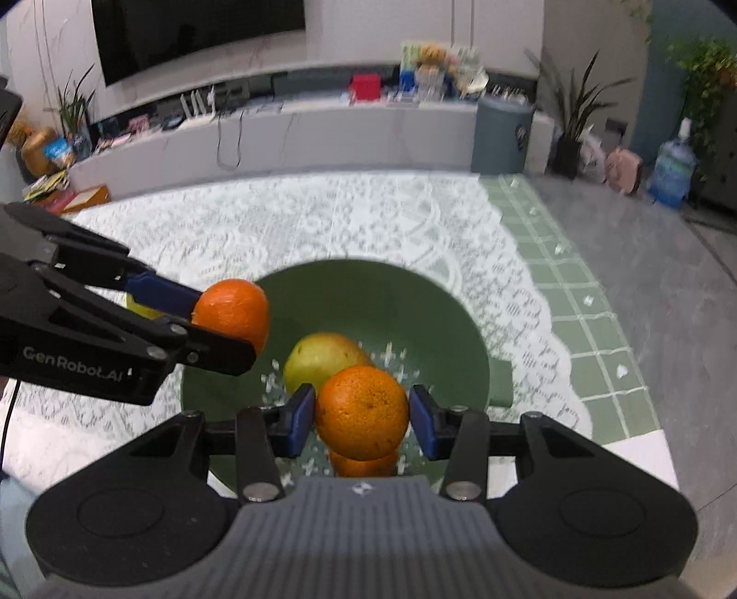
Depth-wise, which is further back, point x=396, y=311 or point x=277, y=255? Point x=277, y=255.
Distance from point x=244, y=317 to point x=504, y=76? 1907 mm.
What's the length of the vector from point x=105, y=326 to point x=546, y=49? 2053 mm.
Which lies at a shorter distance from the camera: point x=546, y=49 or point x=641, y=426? Point x=641, y=426.
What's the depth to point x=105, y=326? 86 mm.
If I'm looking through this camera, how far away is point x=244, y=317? 162 mm.
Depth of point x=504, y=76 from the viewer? 1387 mm.
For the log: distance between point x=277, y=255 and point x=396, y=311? 203 mm.
